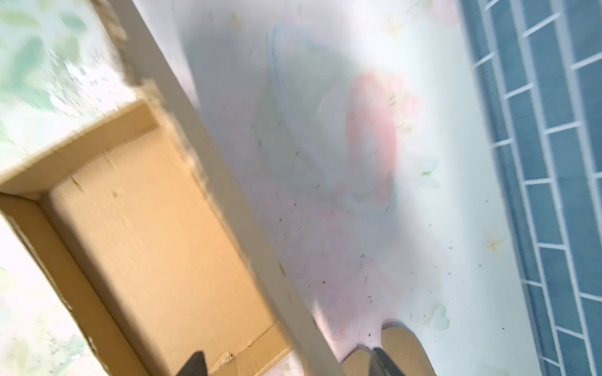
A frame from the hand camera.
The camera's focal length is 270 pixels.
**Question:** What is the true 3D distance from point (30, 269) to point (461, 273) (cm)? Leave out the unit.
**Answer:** 54.7

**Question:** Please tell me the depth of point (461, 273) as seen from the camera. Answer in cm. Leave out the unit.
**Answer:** 40.8

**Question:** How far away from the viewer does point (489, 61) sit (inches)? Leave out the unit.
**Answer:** 17.9

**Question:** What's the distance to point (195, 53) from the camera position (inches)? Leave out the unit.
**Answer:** 13.1

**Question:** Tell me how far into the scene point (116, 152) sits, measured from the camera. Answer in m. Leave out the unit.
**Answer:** 0.297

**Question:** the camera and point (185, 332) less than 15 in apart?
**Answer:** Yes

